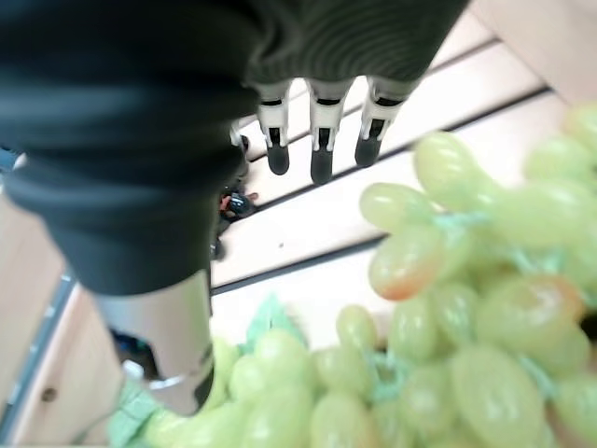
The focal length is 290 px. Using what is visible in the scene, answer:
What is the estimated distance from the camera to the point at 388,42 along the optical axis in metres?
0.067

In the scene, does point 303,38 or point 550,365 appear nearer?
point 303,38

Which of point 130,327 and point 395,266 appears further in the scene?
point 395,266

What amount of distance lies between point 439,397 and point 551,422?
3.4 cm

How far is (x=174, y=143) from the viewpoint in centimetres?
4.8

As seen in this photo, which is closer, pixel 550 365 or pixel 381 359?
pixel 550 365

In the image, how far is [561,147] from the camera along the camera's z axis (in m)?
0.128

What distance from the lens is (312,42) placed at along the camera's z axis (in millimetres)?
64

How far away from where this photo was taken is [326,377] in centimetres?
13.6

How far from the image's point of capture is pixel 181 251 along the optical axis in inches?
2.36

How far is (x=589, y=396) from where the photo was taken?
95 millimetres

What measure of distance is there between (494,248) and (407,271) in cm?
3.8

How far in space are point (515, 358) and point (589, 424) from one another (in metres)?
0.027

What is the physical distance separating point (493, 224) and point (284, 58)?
0.343 feet

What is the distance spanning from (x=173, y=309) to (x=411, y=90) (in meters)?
0.101

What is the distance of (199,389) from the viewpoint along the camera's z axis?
3.35 inches

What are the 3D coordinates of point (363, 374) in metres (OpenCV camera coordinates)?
(0.035, 0.062, 0.134)

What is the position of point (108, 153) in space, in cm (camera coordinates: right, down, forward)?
(-2.7, -1.3, 4.5)

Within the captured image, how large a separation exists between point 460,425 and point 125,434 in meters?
0.226

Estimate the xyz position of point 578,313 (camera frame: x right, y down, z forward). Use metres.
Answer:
(0.104, 0.027, 0.103)

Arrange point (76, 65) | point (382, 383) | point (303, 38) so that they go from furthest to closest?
point (382, 383)
point (303, 38)
point (76, 65)

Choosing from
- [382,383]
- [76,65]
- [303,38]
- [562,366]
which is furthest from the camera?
[382,383]

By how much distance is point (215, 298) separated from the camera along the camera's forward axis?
0.254 m
